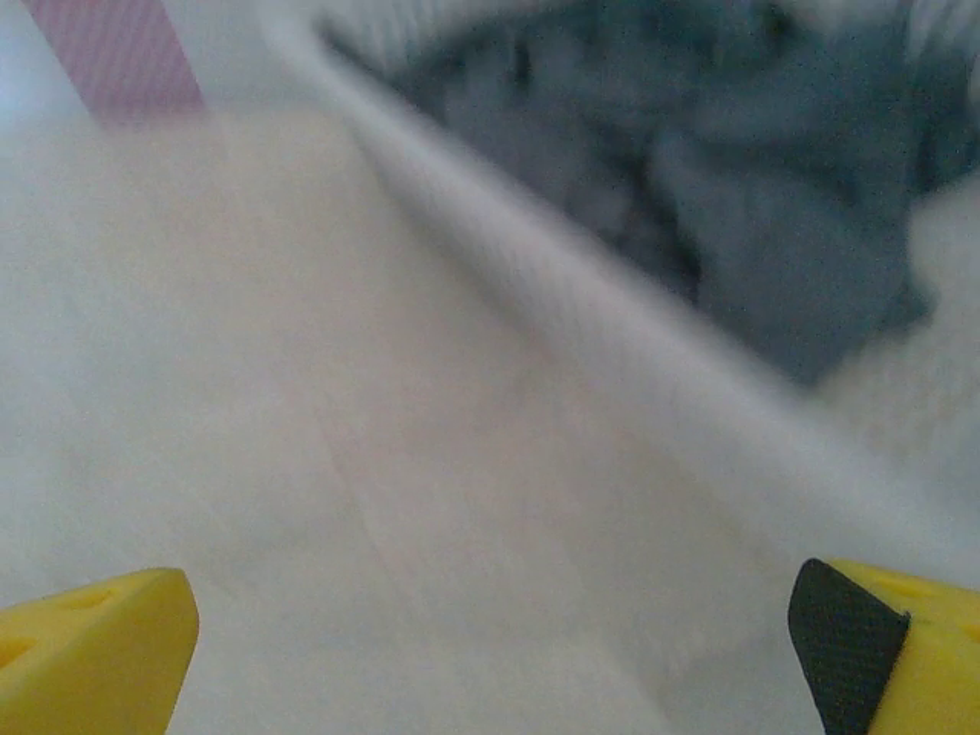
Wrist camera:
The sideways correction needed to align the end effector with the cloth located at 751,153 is 4.8 in right.
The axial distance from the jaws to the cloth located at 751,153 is 8.8 in.
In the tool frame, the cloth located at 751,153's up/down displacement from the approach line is 1.6 in up.
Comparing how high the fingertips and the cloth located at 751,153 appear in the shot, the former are lower.
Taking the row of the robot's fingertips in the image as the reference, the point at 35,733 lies below it.
